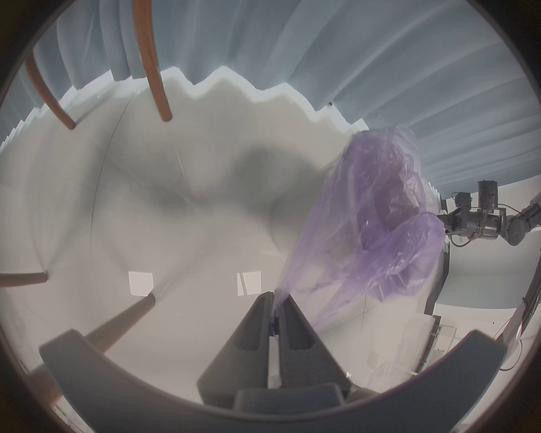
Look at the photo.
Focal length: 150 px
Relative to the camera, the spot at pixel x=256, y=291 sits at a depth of 30.7 centimetres.
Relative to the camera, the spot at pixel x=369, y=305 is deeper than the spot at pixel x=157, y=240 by 21.3 centimetres.
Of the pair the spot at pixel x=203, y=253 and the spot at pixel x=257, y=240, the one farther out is the spot at pixel x=257, y=240.
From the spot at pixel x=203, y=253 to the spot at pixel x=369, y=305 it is 62.4 centimetres.
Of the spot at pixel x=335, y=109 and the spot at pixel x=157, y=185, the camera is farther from the spot at pixel x=335, y=109.
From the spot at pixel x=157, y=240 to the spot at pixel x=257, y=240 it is 21.1 centimetres.
